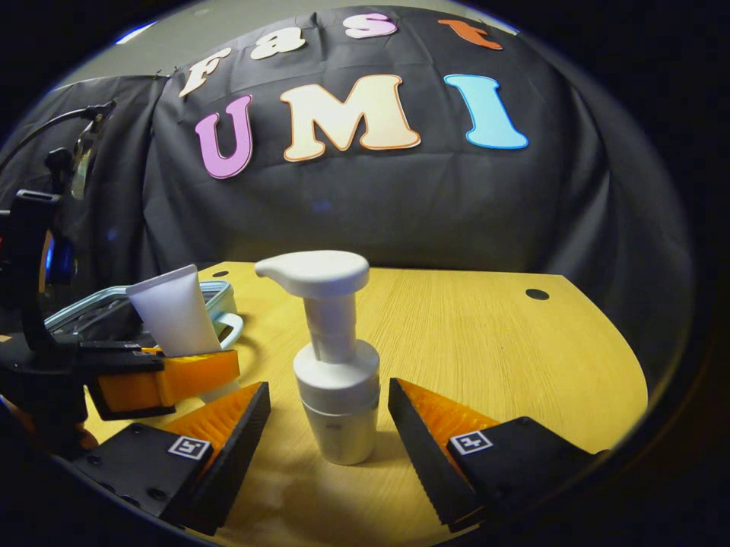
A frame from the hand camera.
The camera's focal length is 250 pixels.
- Depth to the point at (411, 226), please. Report lengths in cm. Return JSON.
- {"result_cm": 62.4}
- Depth to the pump bottle at (334, 365), please. Report lengths in cm. Return JSON.
- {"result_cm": 11.1}
- Depth to the worktop at (487, 342), please. Report lengths in cm. Return JSON.
- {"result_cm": 32.9}
- Depth to the point at (288, 434), please. Report lengths in cm. Return JSON.
- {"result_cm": 18.7}
- Depth to the point at (229, 130), please. Report lengths in cm. Return JSON.
- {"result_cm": 59.0}
- Depth to the point at (238, 440), please. Report lengths in cm. Return JSON.
- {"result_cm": 7.1}
- Is the point at (226, 310) further away from the camera than the point at (375, 279)? Return JSON.
- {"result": false}
- What's the distance from my viewpoint to the point at (131, 246)? Report lengths in cm. Return JSON.
- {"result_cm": 70.6}
